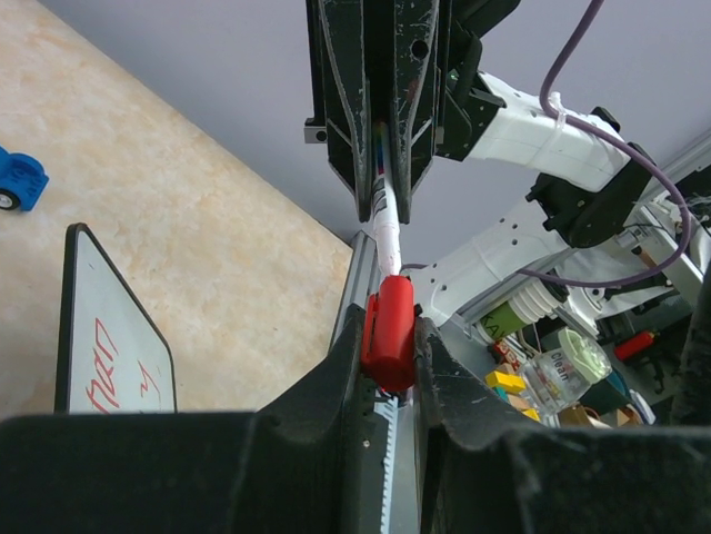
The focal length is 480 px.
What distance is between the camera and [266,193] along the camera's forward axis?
2.681 feet

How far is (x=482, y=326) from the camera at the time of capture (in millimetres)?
1023

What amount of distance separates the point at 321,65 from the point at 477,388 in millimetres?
205

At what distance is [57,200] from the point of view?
1.778 feet

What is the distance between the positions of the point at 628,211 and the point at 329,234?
508 millimetres

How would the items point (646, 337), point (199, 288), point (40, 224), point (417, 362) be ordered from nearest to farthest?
point (417, 362) < point (40, 224) < point (199, 288) < point (646, 337)

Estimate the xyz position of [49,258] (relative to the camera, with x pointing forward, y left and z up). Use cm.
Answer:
(49.6, 30.3, 0.8)

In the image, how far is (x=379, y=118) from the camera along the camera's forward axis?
0.736 ft

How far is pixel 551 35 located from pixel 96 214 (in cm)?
66.2

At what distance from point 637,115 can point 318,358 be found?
63.5 cm

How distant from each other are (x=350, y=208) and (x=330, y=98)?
2.211 feet

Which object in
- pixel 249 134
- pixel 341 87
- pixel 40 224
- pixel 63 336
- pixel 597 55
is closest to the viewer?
pixel 341 87

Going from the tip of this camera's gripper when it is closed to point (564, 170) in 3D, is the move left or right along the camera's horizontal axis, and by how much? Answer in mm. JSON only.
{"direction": "right", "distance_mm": 191}

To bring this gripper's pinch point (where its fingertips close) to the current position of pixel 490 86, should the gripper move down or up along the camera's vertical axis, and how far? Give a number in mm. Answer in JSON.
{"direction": "up", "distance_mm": 168}

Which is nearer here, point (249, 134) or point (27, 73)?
point (27, 73)

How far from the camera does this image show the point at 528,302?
0.962 meters

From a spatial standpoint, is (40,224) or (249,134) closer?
(40,224)

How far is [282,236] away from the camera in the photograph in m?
0.777

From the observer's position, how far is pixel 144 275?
559mm

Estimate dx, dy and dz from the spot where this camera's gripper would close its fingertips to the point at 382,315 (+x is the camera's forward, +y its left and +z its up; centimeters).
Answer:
(-1.1, 0.3, 0.5)

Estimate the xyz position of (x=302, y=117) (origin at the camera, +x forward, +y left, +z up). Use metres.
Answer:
(0.828, 0.089, 0.255)

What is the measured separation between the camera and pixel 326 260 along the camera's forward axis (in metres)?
0.816

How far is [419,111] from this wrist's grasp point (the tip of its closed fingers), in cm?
13.7

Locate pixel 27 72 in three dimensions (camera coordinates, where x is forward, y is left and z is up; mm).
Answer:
(625, 408, 242)

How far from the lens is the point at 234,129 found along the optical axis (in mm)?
856

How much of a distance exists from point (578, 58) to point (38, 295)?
764mm

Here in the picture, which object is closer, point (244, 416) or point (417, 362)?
point (244, 416)
